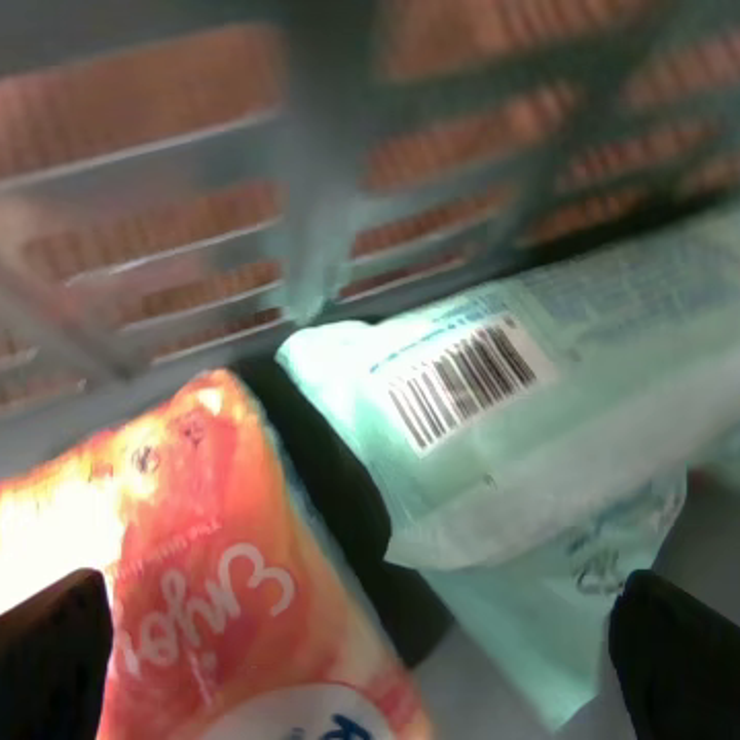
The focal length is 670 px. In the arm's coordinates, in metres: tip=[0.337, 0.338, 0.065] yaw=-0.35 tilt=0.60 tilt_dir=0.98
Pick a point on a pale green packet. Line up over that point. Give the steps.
Pale green packet: at (527, 401)
Where the gripper would land: (341, 588)
Error right in the picture ≈ 0.030 m
Error up in the picture ≈ 0.031 m
Picture right, in the arm's axes = (cos(yaw), sin(yaw)) = (cos(-0.35), sin(-0.35)) = (0.939, -0.343)
Picture up, in the arm's axes = (-sin(yaw), cos(yaw)) = (0.343, 0.939)
Move = error right · picture right + error up · picture up = 0.030 · (0.939, -0.343) + 0.031 · (0.343, 0.939) = (0.039, 0.019) m
Target = tip + move = (0.337, 0.338) + (0.039, 0.019) = (0.376, 0.357) m
Length of the move = √(0.039² + 0.019²) = 0.043 m
Lined up before moving (within 0.02 m)? 0.043 ≥ 0.02, so no
